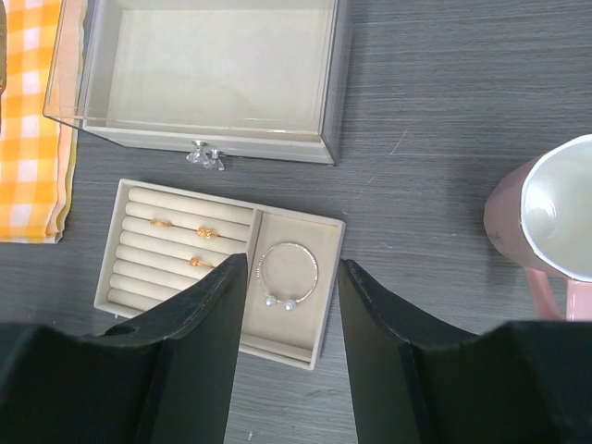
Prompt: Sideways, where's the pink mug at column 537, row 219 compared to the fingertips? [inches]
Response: 8.0 inches to the right, roughly.

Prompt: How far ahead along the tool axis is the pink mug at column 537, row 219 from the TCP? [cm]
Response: 11.1 centimeters along the approach axis.

